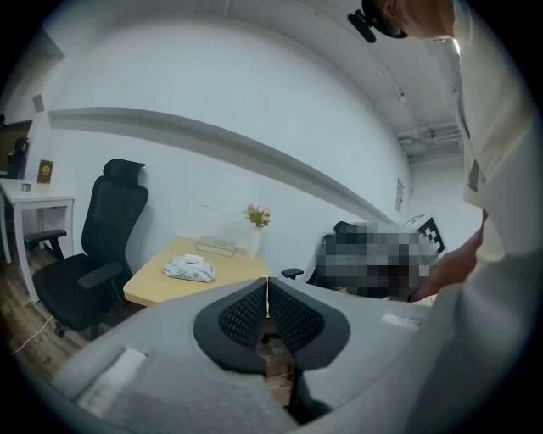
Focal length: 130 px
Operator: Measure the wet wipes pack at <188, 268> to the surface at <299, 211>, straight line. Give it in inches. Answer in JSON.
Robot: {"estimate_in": 36.6}
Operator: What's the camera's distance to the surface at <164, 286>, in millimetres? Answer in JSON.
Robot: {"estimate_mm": 329}
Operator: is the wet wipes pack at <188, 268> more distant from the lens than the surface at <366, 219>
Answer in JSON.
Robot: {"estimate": false}
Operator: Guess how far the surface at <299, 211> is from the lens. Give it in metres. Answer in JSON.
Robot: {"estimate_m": 1.114}
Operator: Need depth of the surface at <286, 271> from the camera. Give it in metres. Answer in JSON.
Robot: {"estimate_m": 0.956}
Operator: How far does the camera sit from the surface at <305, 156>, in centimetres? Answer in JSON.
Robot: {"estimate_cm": 89.7}
